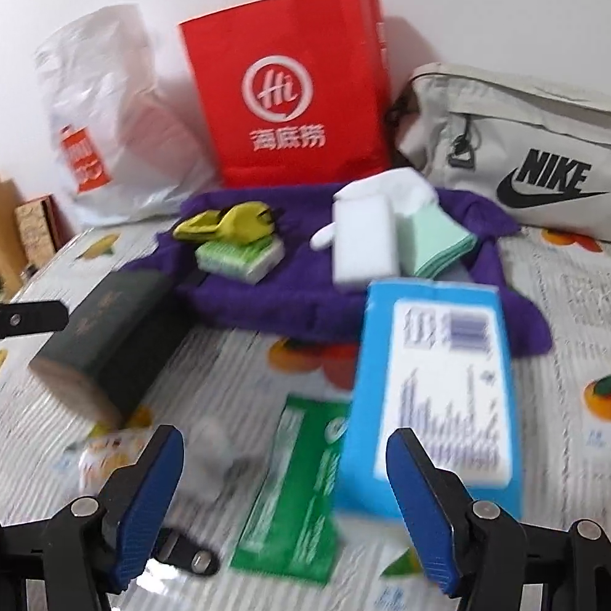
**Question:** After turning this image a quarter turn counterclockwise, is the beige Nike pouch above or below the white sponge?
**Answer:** above

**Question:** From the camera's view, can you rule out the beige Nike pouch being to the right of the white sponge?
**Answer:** no

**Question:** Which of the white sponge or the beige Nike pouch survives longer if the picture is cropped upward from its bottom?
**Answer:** the beige Nike pouch

